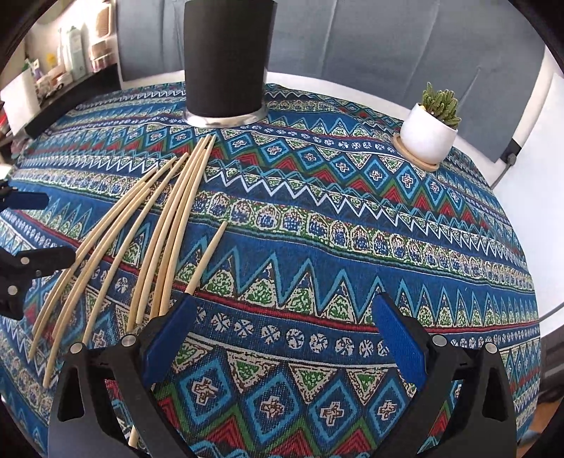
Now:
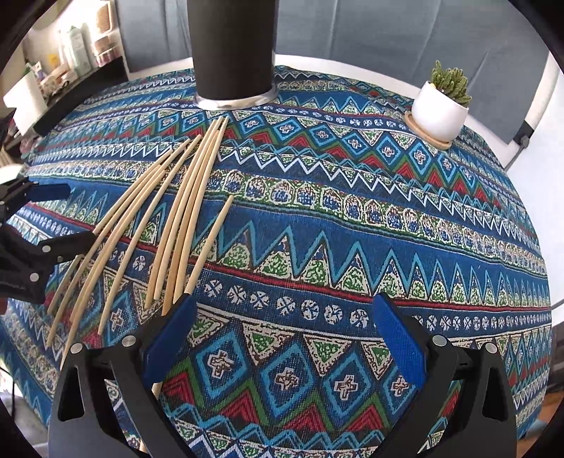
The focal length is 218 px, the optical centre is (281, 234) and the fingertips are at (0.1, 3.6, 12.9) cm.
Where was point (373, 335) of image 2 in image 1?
[359, 363]
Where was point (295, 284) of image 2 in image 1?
[280, 313]
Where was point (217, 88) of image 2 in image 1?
[206, 104]
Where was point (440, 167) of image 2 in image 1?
[427, 190]
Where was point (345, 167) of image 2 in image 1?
[332, 192]
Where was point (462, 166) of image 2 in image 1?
[449, 188]
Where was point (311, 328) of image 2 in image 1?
[296, 357]
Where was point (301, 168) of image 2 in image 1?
[288, 193]
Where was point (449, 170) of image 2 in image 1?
[437, 193]
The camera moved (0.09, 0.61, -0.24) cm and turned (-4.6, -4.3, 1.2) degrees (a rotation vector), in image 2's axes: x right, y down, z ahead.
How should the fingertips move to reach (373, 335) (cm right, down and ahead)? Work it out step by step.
Match in image 1: (359, 363)
Lens distortion: too large to triangulate
Depth by eye ~ 11.0 cm
Right of the camera ~ 5.4 cm
Down from the camera ~ 6.0 cm
Offset = (right, down, depth) - fingertips = (5.4, 6.0, 11.0) - (0.1, 3.6, 12.9) = (5.3, 2.4, -1.9) cm
Is that point where the fingertips would close? no
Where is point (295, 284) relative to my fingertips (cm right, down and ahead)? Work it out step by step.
Match in image 1: (280, 313)
Lens distortion: too large to triangulate
Depth by eye ~ 12.3 cm
Right of the camera = (x - centre x) * depth / focal length = (295 - 281) * 12.3 / 218 = 0.8 cm
Down from the camera = (y - centre y) * depth / focal length = (284 - 234) * 12.3 / 218 = 2.8 cm
Offset = (right, down, depth) - fingertips = (0.8, 2.8, 12.3) - (0.1, 3.6, 12.9) = (0.7, -0.8, -0.6) cm
Is that point where the fingertips would close? yes
